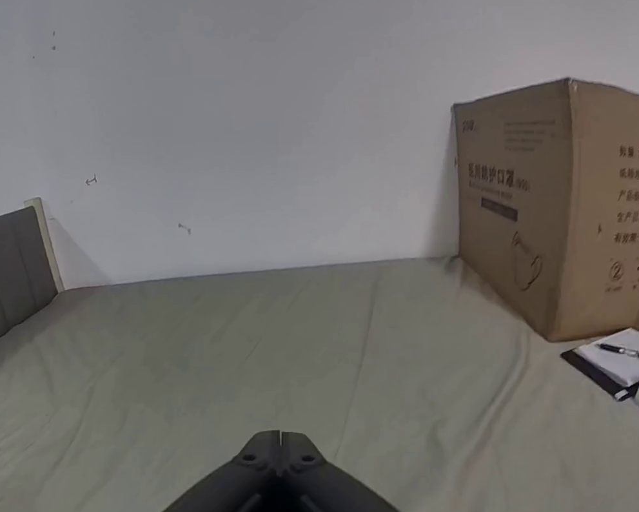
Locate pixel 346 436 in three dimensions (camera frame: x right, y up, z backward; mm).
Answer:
(42, -246, -464)

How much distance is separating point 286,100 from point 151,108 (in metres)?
0.451

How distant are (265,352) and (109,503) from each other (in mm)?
408

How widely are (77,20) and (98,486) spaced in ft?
4.698

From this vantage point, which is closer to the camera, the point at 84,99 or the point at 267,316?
the point at 267,316

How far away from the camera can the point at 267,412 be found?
522 mm

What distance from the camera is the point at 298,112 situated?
1099 millimetres

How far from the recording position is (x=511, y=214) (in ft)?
2.647

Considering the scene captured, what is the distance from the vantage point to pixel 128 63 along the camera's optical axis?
3.359 feet

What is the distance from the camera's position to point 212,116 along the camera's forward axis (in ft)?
3.586

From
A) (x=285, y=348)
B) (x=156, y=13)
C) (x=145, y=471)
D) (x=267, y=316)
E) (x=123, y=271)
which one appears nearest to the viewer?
(x=145, y=471)

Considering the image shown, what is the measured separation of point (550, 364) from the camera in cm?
56.8

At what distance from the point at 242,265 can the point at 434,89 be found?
2.831 ft

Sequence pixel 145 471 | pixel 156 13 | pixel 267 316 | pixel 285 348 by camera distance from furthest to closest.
pixel 156 13 → pixel 267 316 → pixel 285 348 → pixel 145 471

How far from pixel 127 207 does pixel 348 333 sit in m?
0.904

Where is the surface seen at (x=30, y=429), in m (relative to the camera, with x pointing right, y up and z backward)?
(-0.490, -0.293, -0.448)

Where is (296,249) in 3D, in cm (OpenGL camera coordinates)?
(-7.4, 2.2, -121.5)

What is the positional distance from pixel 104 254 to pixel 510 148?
1341mm

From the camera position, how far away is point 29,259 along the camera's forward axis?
3.385 feet

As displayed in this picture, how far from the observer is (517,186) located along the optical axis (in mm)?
764

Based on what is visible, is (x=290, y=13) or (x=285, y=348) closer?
(x=285, y=348)

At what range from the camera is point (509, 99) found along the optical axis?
735mm

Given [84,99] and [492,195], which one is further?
[84,99]
